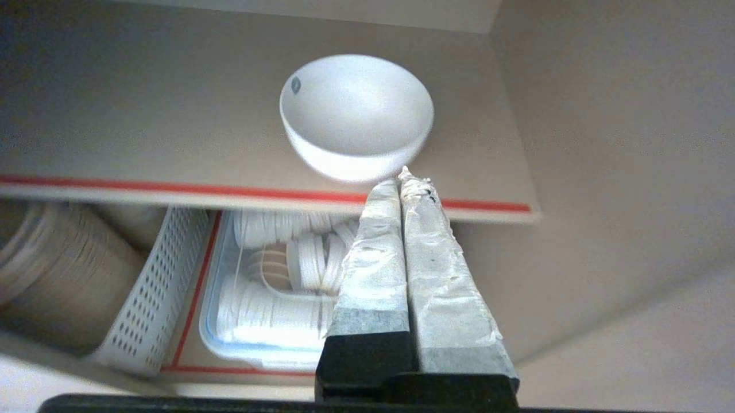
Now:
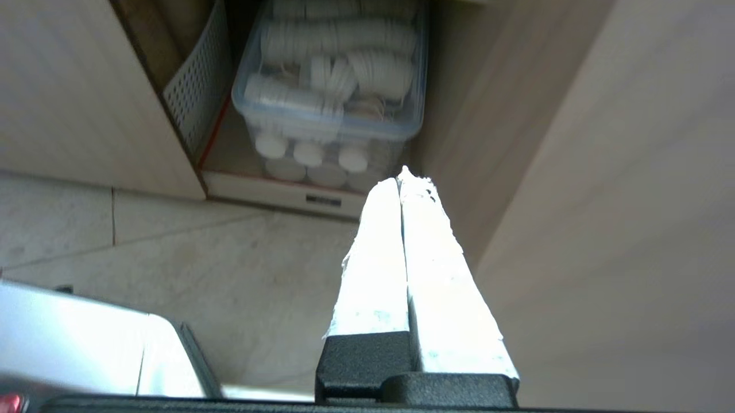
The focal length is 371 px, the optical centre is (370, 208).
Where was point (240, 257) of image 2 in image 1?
out of view
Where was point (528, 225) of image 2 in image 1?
out of view
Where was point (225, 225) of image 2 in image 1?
out of view
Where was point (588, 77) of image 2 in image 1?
out of view
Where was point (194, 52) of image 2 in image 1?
[152, 256]
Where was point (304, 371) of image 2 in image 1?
out of view
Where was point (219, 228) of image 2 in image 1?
out of view
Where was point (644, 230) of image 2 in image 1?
out of view
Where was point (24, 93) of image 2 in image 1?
out of view
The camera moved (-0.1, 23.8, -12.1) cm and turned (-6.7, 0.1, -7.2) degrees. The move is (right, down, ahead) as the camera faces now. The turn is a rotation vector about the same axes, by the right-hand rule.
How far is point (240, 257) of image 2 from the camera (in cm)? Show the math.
Same point in image 1: out of view, so can't triangulate
Estimated depth ≈ 76.6 cm
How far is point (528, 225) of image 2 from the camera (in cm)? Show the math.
Same point in image 1: out of view, so can't triangulate
Estimated depth ≈ 29.5 cm
